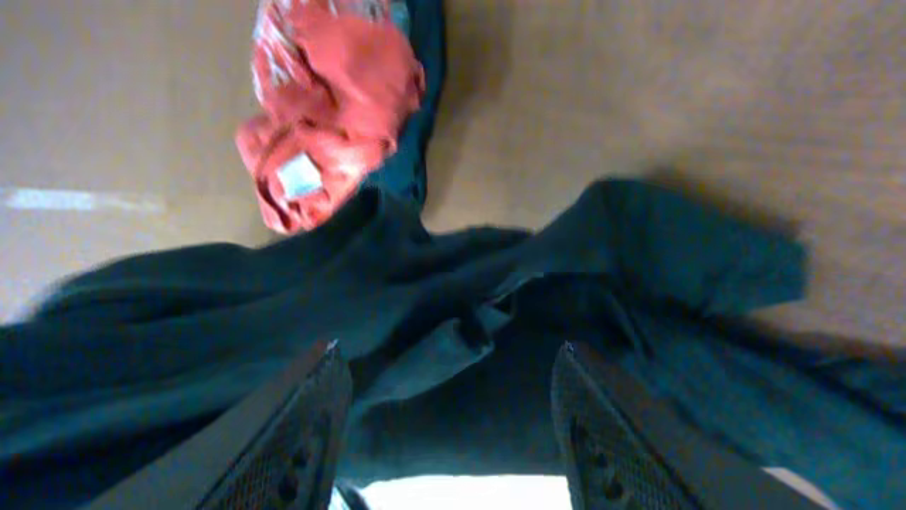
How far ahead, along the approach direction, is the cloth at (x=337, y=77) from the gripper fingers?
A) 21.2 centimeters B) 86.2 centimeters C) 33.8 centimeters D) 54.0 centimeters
C)

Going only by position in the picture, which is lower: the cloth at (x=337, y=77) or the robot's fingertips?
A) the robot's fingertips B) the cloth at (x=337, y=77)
A)

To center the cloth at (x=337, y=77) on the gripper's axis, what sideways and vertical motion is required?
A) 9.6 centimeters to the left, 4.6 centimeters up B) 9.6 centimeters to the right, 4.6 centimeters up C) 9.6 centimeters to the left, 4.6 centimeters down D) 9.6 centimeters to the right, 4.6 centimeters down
A)

